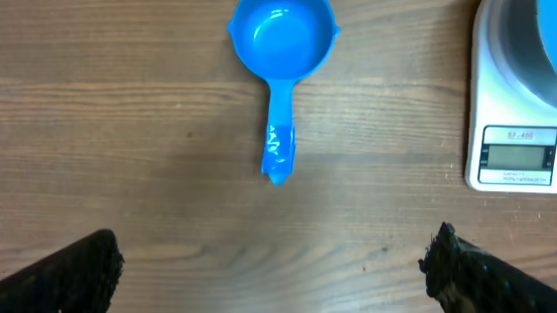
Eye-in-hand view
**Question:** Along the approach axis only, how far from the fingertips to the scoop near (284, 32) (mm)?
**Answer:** approx. 254 mm

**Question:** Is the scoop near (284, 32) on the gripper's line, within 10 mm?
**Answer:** no

